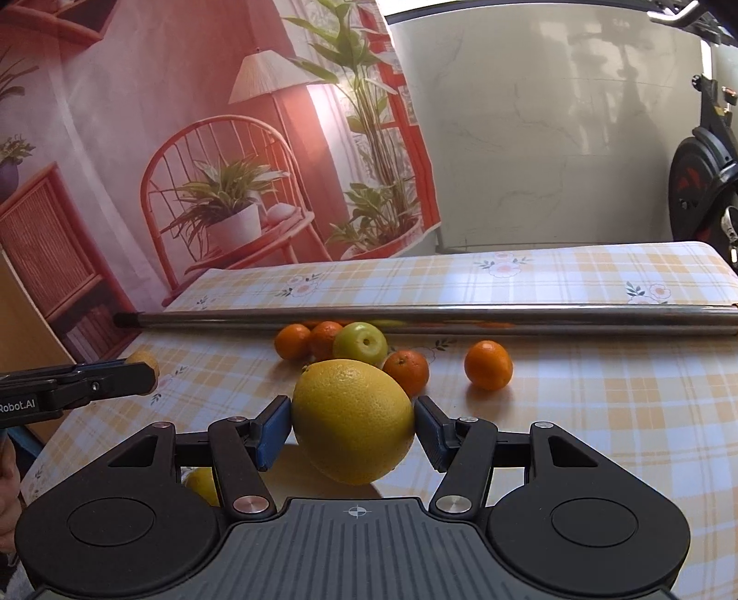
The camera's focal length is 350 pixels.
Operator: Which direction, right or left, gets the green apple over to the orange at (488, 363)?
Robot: right
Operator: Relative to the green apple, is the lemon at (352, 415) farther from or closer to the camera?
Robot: closer
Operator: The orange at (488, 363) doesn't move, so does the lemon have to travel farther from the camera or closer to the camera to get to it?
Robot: farther
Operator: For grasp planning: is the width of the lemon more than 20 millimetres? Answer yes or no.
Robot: yes
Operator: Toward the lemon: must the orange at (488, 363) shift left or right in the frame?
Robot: left
